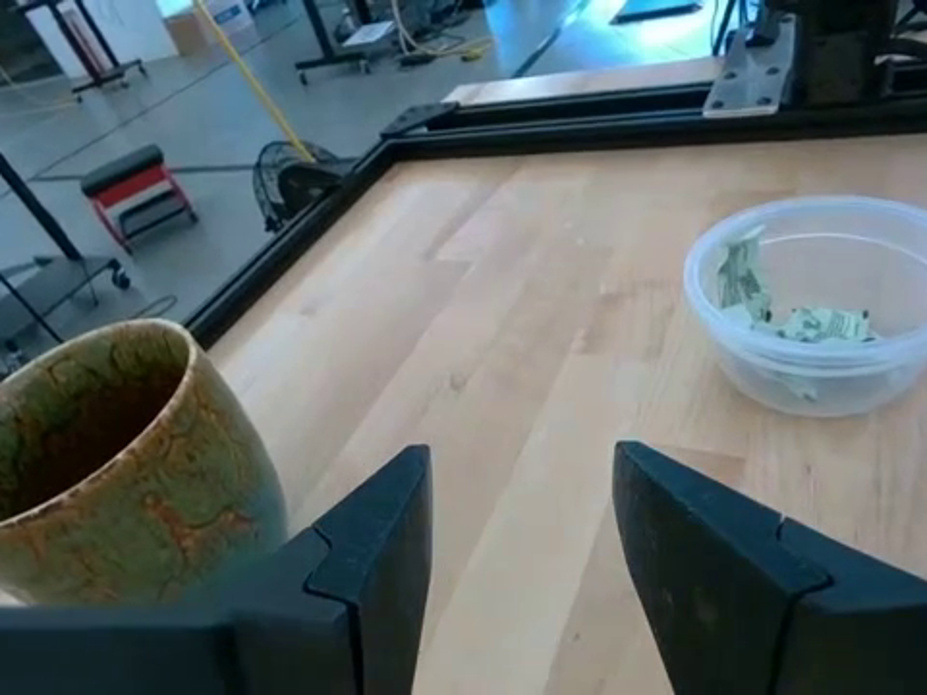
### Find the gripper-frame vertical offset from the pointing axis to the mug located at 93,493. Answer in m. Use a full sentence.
The TCP, moving up or down in the gripper's frame to center on the mug located at 93,493, needs to go 0.045 meters down.

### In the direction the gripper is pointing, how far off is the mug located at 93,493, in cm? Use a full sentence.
Counting only the direction the gripper points, the mug located at 93,493 is ahead of the jaw tips by 6.0 centimeters.

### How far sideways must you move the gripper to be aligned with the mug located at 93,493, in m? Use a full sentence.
For the fingers to line up with the mug located at 93,493, the hand should shift 0.118 meters to the left.

